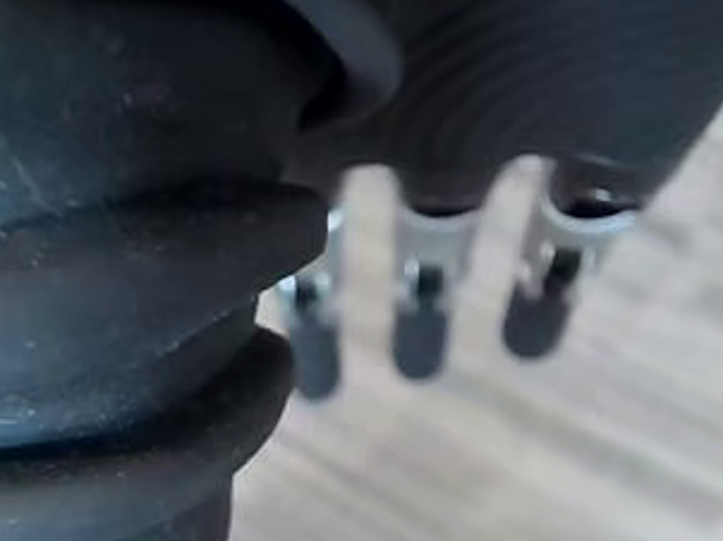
In this image, which is closer: the surface at x=420, y=345 or the surface at x=671, y=381?
a: the surface at x=671, y=381
b: the surface at x=420, y=345
b
How far does the surface at x=264, y=63 lie from the point of view of this shot?
a: 35 millimeters
b: 18 millimeters
c: 68 millimeters
d: 9 millimeters
c
Which of the surface at x=5, y=427 and the surface at x=657, y=152 is the camera farther from?
a: the surface at x=657, y=152
b: the surface at x=5, y=427
a
Looking at this photo, what's the depth of the surface at x=94, y=451?
a: 30 millimeters
b: 15 millimeters
c: 7 millimeters
d: 64 millimeters
d
Any idea how far the surface at x=671, y=381 is from the surface at x=420, y=345?
a: 482 millimeters
b: 807 millimeters
a
i need the depth for the surface at x=163, y=161
a: 62 millimeters
b: 29 millimeters
c: 13 millimeters
d: 135 millimeters
a
Measure the surface at x=657, y=152 to the surface at x=5, y=427, straight line.
a: 373 millimeters
b: 85 millimeters
c: 178 millimeters
b
What's the spatial distance between the surface at x=264, y=63 and the surface at x=94, y=451?
a: 23 millimeters
b: 37 millimeters
c: 14 millimeters
d: 9 millimeters
b
